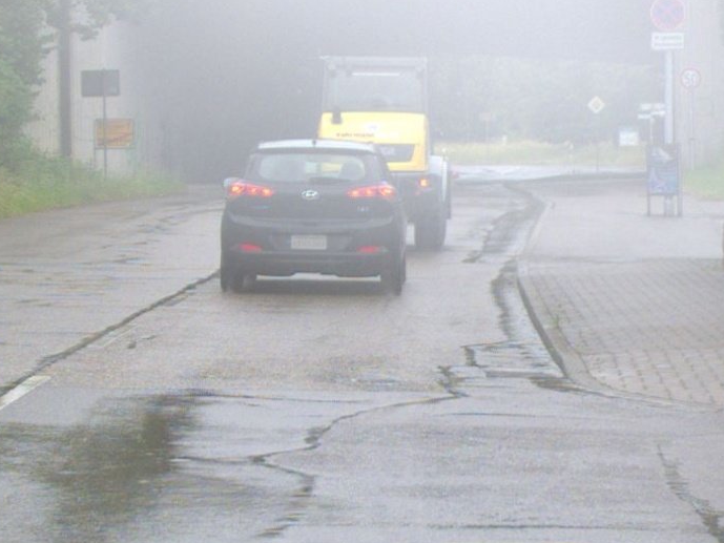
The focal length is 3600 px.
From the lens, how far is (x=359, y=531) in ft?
44.1

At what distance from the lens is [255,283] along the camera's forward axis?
33.4 meters

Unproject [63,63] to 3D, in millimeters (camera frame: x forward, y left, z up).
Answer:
(73241, 6075, 4219)

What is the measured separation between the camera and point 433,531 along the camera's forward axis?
44.6 feet

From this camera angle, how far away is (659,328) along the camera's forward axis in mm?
26137

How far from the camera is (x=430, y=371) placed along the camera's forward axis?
22.9m

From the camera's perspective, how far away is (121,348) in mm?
24177

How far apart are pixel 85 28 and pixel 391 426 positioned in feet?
187

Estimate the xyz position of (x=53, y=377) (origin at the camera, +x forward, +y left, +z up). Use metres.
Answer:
(20.98, 1.80, -0.62)

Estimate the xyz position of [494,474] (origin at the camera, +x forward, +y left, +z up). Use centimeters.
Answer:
(1593, -59, -89)

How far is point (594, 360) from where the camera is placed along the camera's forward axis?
23428mm

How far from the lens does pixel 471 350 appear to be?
2542cm

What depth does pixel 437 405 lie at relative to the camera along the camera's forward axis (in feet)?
65.1
